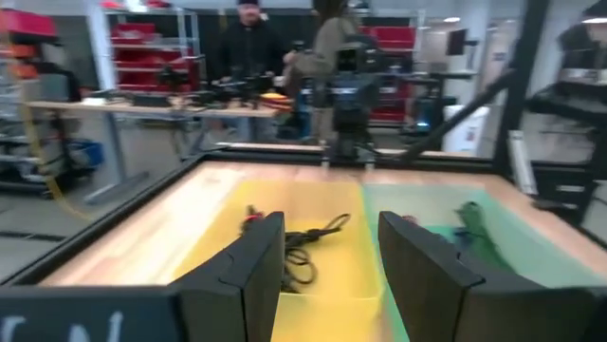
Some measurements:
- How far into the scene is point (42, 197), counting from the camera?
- 102.8 in.
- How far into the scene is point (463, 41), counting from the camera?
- 161.8 in.
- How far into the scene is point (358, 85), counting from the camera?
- 21.9 in.
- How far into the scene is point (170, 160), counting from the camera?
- 136.4 in.
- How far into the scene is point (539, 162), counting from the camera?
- 29.4 in.
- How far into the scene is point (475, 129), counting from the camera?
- 105.0 in.
